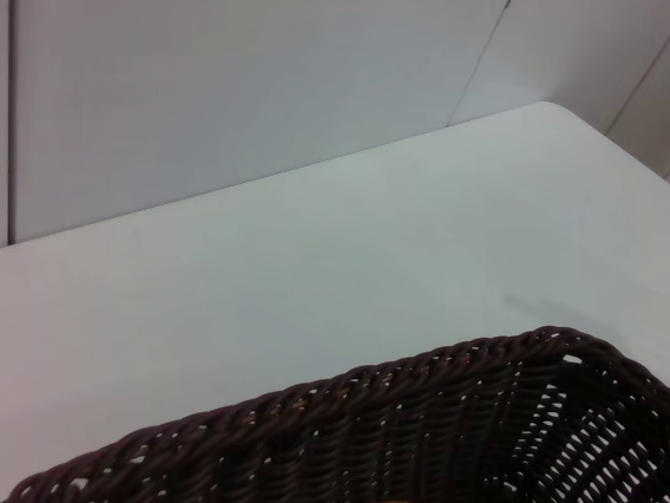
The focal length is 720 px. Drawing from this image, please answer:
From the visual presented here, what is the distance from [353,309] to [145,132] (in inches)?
6.44

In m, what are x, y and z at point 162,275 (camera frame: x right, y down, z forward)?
(-0.102, 0.014, 0.425)

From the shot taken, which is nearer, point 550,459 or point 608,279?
point 550,459

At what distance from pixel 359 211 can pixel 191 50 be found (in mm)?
185

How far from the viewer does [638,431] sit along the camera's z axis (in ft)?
1.093

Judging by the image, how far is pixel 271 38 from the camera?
0.423 meters

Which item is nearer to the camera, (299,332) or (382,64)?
(299,332)

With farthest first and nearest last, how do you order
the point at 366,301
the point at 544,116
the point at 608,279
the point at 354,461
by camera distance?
the point at 544,116, the point at 608,279, the point at 366,301, the point at 354,461

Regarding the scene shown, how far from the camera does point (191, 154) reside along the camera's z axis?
45.1cm

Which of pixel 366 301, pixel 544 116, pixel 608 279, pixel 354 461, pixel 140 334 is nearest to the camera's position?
pixel 354 461

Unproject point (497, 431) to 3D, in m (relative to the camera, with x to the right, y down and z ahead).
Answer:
(0.081, 0.090, 0.360)

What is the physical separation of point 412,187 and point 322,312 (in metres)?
0.171

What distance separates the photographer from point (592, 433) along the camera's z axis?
35.1 cm

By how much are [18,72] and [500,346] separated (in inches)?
9.96

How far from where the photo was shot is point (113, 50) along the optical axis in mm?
357

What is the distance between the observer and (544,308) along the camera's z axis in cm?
50.8

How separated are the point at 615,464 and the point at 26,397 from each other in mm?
281

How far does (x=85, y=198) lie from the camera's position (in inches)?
16.51

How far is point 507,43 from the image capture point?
612 mm

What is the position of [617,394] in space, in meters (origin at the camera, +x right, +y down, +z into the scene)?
(0.132, 0.067, 0.339)

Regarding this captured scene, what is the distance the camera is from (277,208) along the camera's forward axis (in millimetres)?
501

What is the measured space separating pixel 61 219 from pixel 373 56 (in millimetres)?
234
